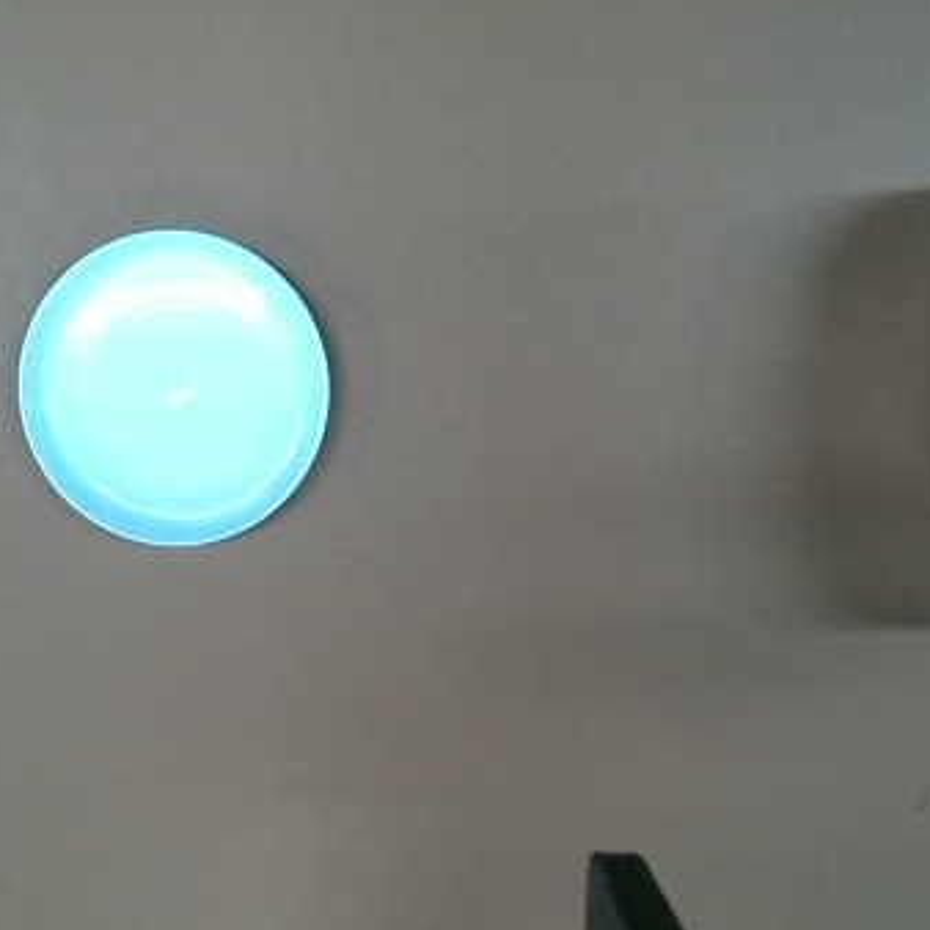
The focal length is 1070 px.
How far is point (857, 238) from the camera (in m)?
0.609
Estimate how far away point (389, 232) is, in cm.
62.4
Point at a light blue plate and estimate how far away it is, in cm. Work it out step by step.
Pixel: (174, 372)
Edge pixels: (174, 232), (174, 546)
Apparent size = 546 - 232 = 314 px
Actual size ≈ 18.4 cm
Depth = focal length * actual size / apparent size = 1070 * 18.4 / 314 = 62.7 cm
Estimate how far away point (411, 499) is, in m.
0.646
